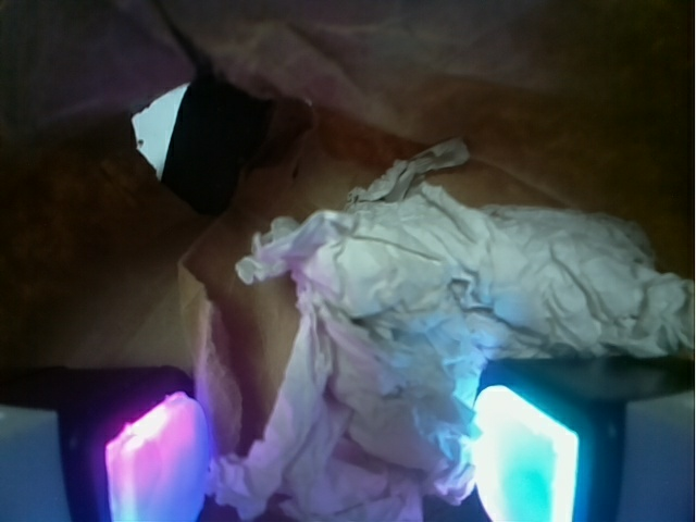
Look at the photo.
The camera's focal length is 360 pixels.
How far into the scene is pixel (619, 162), counting from the camera? No need to be exact. Reply in plain English. Roughly 6 cm.
What's the depth of pixel (641, 179) in this frame? No need to be exact. Reply in plain English. It's about 6 cm away.
what is distance of pixel (201, 112) to the camera
No need to be exact. Reply in plain English. Roughly 7 cm.
Find the distance between pixel (477, 40) and the camera. No need to be exact. Reply in plain English. Roughly 4 cm from the viewpoint.
